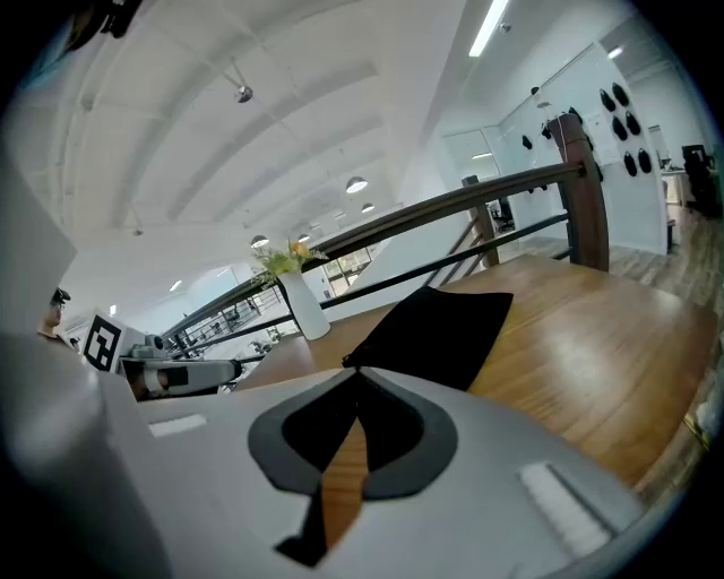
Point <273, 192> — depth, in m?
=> 3.940 m
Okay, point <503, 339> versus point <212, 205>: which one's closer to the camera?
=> Point <503, 339>
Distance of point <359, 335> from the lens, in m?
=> 0.473 m
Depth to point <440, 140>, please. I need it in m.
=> 2.428 m
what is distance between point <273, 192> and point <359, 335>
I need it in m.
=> 4.871 m
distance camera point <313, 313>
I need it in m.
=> 0.550 m
